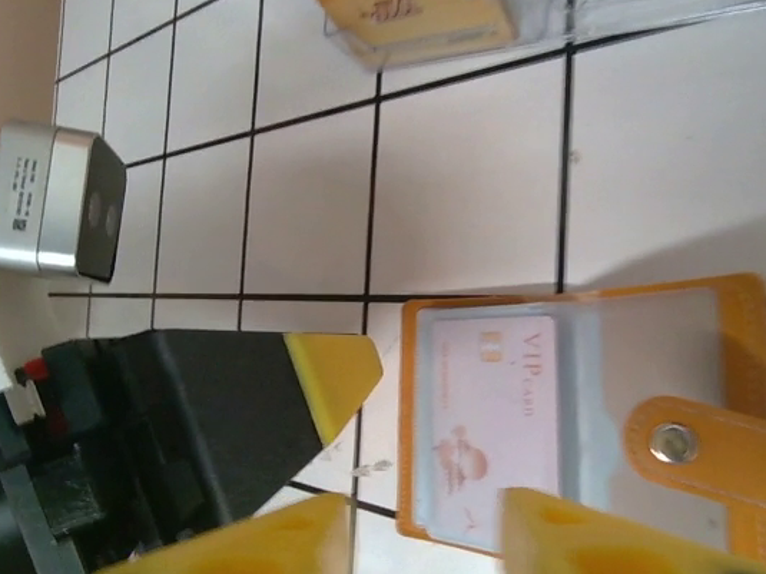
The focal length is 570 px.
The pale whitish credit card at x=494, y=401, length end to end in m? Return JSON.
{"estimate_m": 0.09}
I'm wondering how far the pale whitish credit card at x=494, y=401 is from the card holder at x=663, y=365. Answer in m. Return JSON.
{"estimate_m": 0.06}
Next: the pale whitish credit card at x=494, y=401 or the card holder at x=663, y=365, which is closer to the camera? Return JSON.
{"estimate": "card holder"}
